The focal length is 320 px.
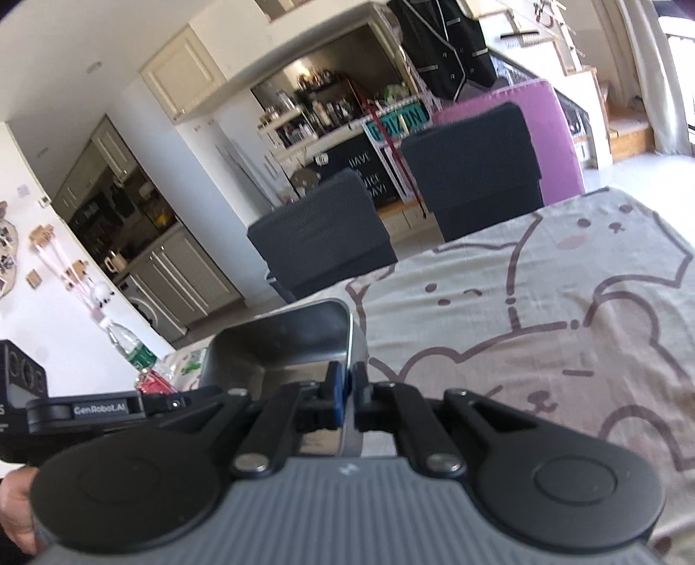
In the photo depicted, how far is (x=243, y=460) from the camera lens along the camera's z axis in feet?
0.18

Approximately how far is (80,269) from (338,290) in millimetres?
1161

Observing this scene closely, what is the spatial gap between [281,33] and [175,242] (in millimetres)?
1751

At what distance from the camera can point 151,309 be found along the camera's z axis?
2.73 meters

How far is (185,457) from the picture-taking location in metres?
0.05

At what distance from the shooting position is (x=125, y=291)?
263.2 cm

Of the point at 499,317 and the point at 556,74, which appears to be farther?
the point at 556,74

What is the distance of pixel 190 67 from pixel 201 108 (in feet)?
1.09

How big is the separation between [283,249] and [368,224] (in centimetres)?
27.1

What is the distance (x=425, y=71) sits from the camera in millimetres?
1427

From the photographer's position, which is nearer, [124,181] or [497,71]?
[497,71]

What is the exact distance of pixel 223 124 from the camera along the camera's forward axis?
7.116 feet

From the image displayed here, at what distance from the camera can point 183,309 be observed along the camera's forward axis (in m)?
2.77

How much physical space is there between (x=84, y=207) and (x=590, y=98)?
4335mm

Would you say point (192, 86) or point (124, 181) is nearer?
point (192, 86)

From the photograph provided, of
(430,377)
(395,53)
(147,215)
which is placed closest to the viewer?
(430,377)

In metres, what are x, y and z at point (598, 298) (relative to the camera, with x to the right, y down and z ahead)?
(0.305, 0.005, 0.305)

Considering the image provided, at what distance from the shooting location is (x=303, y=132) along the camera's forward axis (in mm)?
1883

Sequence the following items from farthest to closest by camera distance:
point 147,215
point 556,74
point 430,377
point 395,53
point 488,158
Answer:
point 147,215
point 395,53
point 556,74
point 488,158
point 430,377

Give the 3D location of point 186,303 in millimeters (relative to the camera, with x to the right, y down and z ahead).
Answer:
(-1470, 75, 2712)

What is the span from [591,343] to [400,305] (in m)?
0.29

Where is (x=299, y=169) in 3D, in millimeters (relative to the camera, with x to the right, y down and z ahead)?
(-316, -826, 2010)

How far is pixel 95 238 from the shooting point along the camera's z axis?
269.4 cm
